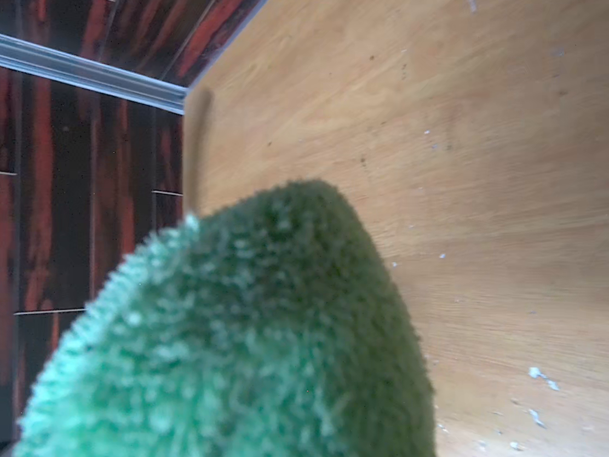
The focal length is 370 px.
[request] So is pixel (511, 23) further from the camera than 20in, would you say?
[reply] nope
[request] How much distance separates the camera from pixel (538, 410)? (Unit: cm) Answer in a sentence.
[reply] In camera coordinates, pixel (538, 410) has a depth of 20.7cm.
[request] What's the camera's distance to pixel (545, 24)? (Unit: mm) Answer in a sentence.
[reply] Pixel (545, 24) appears at a camera distance of 224mm.
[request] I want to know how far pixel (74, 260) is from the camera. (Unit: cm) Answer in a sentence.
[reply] Along the camera's viewing axis, pixel (74, 260) is 72.3cm out.
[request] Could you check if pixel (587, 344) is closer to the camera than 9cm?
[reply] nope
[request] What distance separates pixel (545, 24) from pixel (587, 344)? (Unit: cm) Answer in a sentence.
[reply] The Euclidean distance from pixel (545, 24) to pixel (587, 344) measures 17.6cm.
